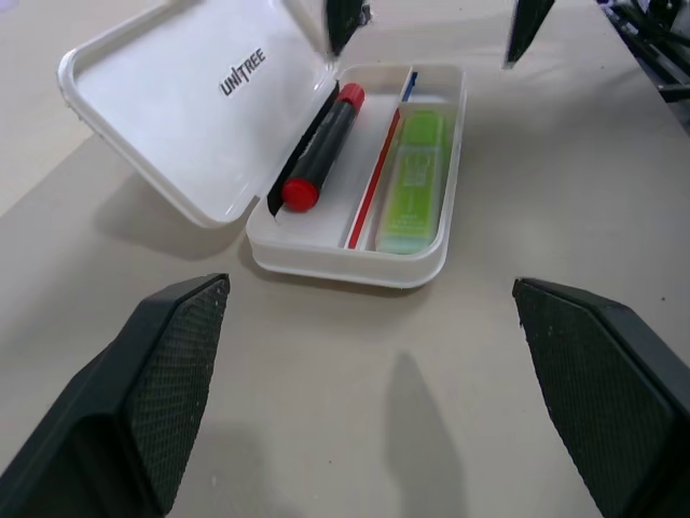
<question>How much distance lies between the pencil case seen at (254, 95) and the lime-green marker seen at (415, 179), point to point? Answer in centimeters. Roughly is fine. Use a full sentence.</question>
<answer>As the crow flies, the pencil case seen at (254, 95) to the lime-green marker seen at (415, 179) is 10 centimetres.</answer>
<question>Determine whether the red marker seen at (320, 150) is located at a distance greater than 10 centimetres from the camera. Yes or no?</question>
<answer>yes</answer>
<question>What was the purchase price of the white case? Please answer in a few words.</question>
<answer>The photo cannot tell.</answer>
<question>How much distance separates the camera from the point at (236, 114)? Answer in centimeters. Roughly is fine. Use a full sentence.</question>
<answer>The distance between the lens and the point at (236, 114) is 22 centimetres.</answer>
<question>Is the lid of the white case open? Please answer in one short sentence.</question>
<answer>Yes, the lid of the white case is open.</answer>
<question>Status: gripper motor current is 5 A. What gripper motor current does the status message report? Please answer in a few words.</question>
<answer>5 A</answer>
<question>what depth is the point at (149, 427) at
Answer in centimeters. Roughly is fine. Use a full sentence.</question>
<answer>Seen from the camera, the point at (149, 427) lies at a depth of 6 centimetres.</answer>
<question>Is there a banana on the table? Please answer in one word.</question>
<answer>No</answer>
